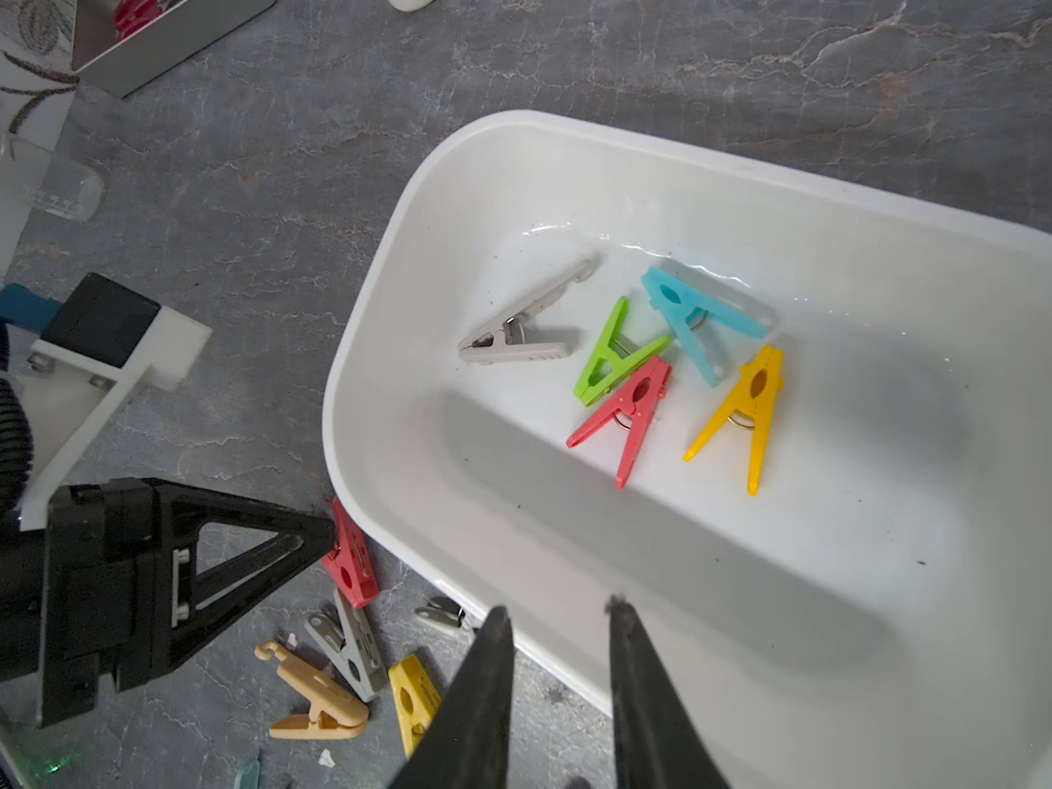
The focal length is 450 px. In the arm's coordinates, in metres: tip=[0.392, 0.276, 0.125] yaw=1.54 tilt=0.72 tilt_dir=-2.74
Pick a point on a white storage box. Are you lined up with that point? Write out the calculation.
White storage box: at (354, 356)
Going straight down, the gripper lands at: (638, 553)
Error right in the picture ≈ -0.104 m
Error up in the picture ≈ 0.076 m
Picture right, in the arm's axes = (cos(yaw), sin(yaw)) = (cos(1.54), sin(1.54)) = (0.031, 1.000)
Picture up, in the arm's axes = (-sin(yaw), cos(yaw)) = (-1.000, 0.031)
Move = error right · picture right + error up · picture up = -0.104 · (0.031, 1.000) + 0.076 · (-1.000, 0.031) = (-0.079, -0.102) m
New position = tip + move = (0.392, 0.276) + (-0.079, -0.102) = (0.313, 0.174) m
Length of the move = √((-0.079)² + (-0.102)²) = 0.129 m
Lined up (within 0.02 m)? 0.129 ≥ 0.02, so no
